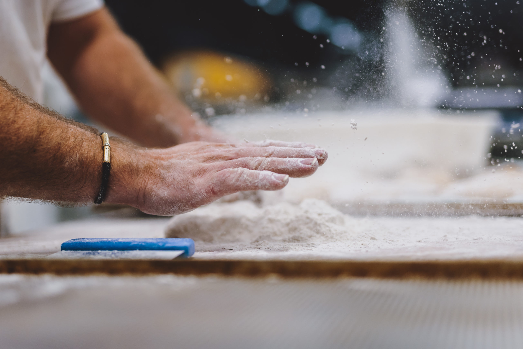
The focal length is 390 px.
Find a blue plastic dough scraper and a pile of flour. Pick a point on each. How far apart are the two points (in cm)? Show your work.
Blue plastic dough scraper: pixel (126, 249), depth ≈ 29.9 cm
Pile of flour: pixel (260, 222), depth ≈ 41.5 cm
Gap in the image plane ≈ 10.3 cm
Depth gap = 41.5 − 29.9 = 11.6 cm
Total distance = √(gap in the image plane² + depth gap²) = √(10.3² + 11.6²) = 15.5 cm
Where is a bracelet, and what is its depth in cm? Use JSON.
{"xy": [104, 169], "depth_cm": 34.8}
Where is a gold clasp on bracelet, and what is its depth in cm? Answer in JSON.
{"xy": [106, 148], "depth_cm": 35.5}
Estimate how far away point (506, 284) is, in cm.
21.3
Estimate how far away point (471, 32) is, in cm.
42.2
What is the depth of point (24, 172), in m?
0.325
